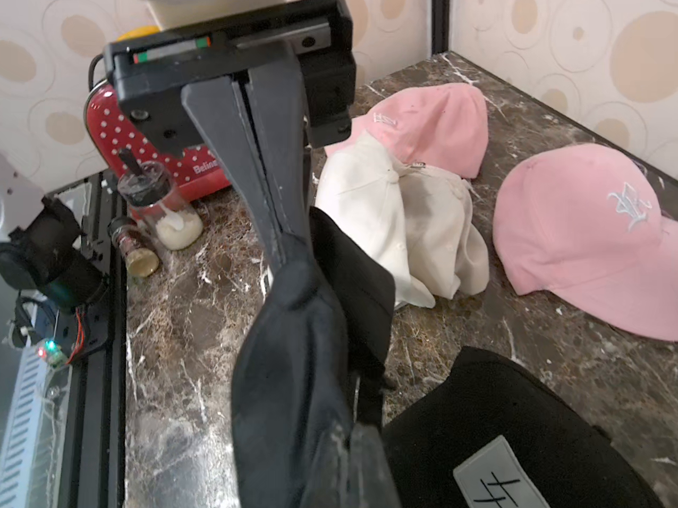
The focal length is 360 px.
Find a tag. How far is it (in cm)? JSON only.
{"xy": [508, 506], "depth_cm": 23.8}
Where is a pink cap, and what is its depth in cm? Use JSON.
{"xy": [586, 240], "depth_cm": 35.4}
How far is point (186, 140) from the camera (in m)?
0.168
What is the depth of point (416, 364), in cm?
36.9
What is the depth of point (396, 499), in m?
0.069
